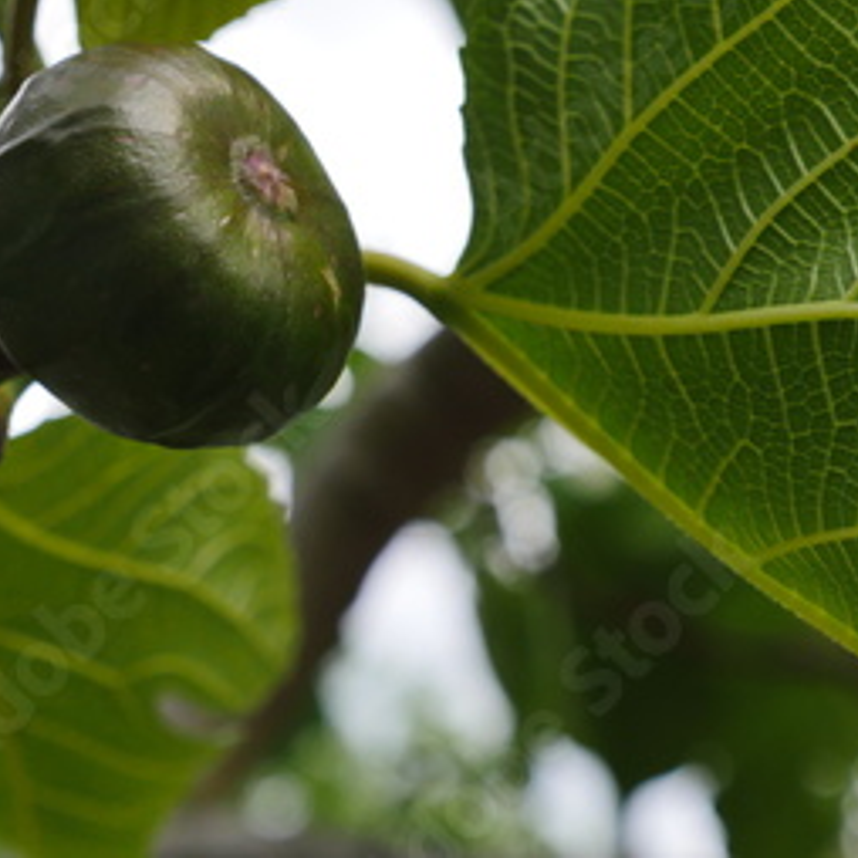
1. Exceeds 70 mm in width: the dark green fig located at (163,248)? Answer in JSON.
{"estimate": false}
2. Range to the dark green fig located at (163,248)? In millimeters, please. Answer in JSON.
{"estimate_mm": 287}
